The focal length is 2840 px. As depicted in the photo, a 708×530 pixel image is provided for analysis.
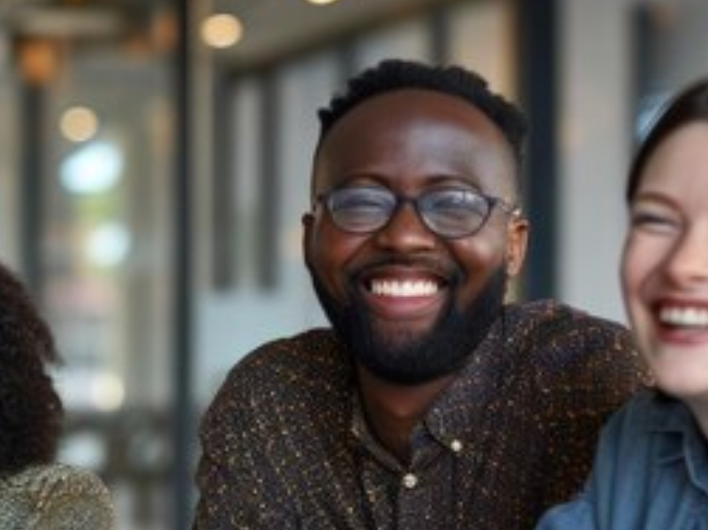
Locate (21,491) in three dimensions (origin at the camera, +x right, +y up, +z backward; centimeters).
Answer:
(-36, -25, -307)

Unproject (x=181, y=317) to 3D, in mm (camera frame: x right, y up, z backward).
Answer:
(-425, -130, -7046)

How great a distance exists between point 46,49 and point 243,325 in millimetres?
838

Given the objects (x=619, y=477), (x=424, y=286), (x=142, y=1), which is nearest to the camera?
(x=619, y=477)

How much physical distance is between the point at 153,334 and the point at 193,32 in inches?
29.7

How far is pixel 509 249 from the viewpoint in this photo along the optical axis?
2895mm

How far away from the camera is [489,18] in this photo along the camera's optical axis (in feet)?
23.8

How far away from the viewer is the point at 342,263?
9.29 ft

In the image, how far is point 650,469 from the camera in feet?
7.79

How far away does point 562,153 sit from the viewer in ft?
23.8

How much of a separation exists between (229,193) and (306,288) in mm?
311

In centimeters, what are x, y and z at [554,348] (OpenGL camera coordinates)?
(21, -9, -291)

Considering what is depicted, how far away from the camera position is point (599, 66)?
7.32 m

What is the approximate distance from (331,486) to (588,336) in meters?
0.31

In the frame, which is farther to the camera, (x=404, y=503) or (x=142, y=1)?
(x=142, y=1)

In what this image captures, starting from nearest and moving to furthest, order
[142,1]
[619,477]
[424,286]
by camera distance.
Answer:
[619,477], [424,286], [142,1]

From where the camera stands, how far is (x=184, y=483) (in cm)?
702

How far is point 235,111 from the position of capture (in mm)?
7015

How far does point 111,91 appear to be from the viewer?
705 centimetres

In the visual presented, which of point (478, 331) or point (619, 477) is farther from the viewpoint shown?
point (478, 331)

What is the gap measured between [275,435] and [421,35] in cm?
431

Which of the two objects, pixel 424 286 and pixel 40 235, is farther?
pixel 40 235

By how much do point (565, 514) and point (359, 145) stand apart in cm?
56
